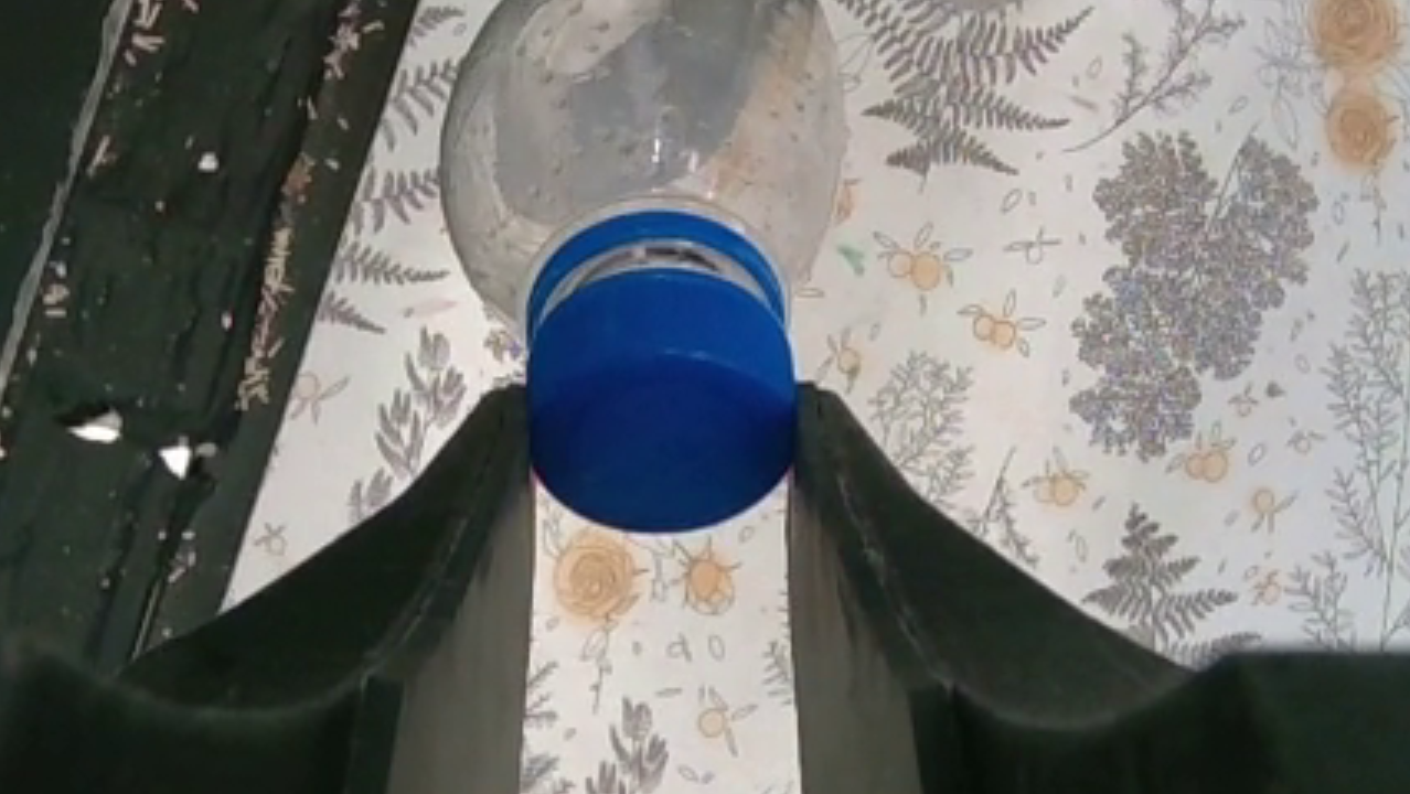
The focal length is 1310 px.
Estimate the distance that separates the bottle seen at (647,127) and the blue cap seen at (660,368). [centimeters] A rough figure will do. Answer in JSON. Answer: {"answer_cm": 6}
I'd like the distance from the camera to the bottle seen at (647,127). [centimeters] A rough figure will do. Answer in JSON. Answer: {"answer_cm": 18}
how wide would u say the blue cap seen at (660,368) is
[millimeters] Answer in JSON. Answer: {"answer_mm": 28}
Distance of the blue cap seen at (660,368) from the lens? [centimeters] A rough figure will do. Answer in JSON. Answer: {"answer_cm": 13}
